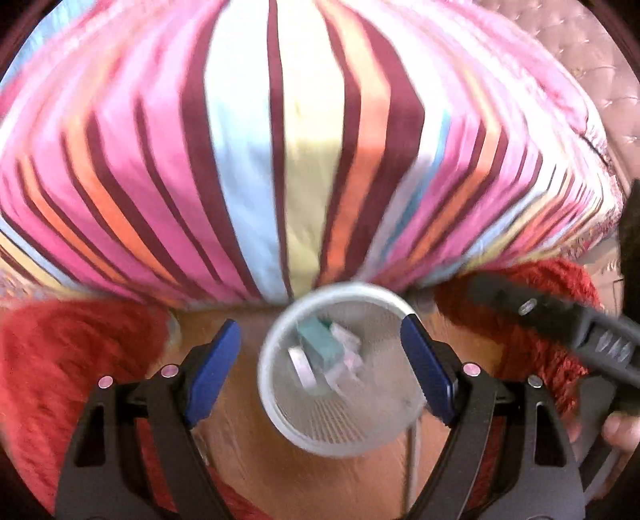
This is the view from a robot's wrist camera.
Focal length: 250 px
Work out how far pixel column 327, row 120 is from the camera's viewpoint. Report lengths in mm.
109
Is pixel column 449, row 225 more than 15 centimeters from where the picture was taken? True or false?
true
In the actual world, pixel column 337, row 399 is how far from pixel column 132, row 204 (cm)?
46.1
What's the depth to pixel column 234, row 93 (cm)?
9.1
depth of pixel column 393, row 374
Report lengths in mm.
391
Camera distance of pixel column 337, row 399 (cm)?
42.8
